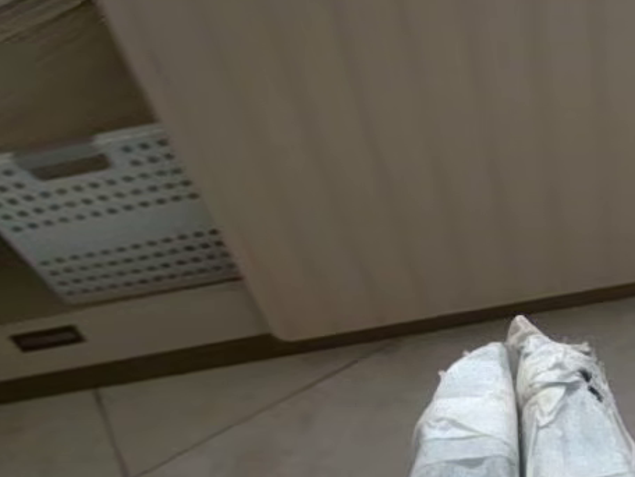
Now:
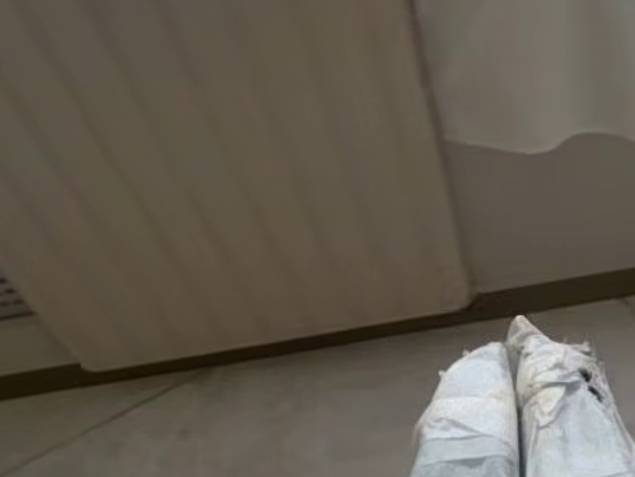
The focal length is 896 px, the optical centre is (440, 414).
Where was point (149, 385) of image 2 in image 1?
[334, 357]
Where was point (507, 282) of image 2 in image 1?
out of view
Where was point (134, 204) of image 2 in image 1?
[371, 161]
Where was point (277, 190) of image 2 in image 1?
[520, 145]
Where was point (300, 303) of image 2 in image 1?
[512, 268]
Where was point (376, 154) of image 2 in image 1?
[630, 106]
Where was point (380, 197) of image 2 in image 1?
[623, 153]
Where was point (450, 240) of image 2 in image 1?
out of view
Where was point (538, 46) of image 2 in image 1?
out of view
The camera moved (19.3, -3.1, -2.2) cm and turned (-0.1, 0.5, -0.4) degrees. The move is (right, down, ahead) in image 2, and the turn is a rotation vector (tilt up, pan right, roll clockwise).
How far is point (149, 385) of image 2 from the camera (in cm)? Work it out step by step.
Same point in image 1: (334, 357)
Lens distortion: small
Corrected for the turn = (334, 357) rotated by (0.1, -0.5, 0.4) degrees = (326, 355)
Disparity in x = 326 − 149 = 177 px
Pixels from centre = 326 − 440 = -114 px
Depth = (focal length × move right − pixels from centre × move ahead) ÷ disparity = (896 × 19.3 − (-114) × (-2.2)) ÷ 177 = (17292.8 − 250.8) ÷ 177 = 17042 ÷ 177 = 96.3 cm
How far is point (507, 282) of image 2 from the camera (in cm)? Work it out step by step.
Same point in image 1: out of view, so can't triangulate
Depth ≈ 86.3 cm
